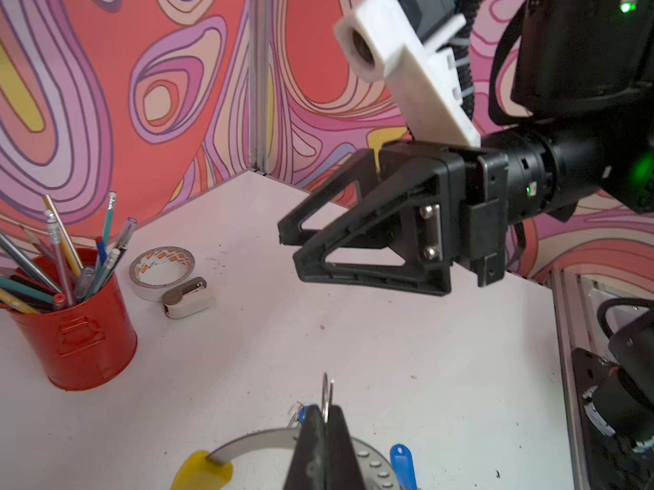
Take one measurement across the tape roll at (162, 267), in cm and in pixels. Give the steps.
Real size: about 9.6 cm
Edge pixels: (134, 292), (184, 249)
Apparent size = sqrt((184 - 134)^2 + (292 - 249)^2) = 66 px
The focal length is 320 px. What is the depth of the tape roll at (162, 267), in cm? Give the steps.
Depth = focal length * real size / apparent size = 320 * 9.6 / 66 = 46.5 cm
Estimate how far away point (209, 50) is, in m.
0.64
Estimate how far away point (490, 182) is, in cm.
14.7
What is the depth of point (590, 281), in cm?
62.1
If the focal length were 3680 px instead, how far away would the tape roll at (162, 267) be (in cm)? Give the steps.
Depth = focal length * real size / apparent size = 3680 * 9.6 / 66 = 535.3 cm
